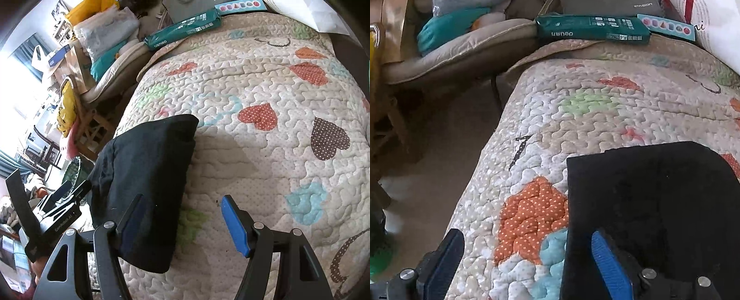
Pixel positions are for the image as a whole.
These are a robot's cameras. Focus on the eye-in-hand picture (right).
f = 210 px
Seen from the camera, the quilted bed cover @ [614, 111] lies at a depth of 32 cm.
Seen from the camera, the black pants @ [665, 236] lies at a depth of 12 cm.
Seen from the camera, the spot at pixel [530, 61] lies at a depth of 50 cm.
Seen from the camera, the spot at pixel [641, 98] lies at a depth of 35 cm.
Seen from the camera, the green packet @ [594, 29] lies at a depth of 50 cm.
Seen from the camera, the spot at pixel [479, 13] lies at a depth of 55 cm.
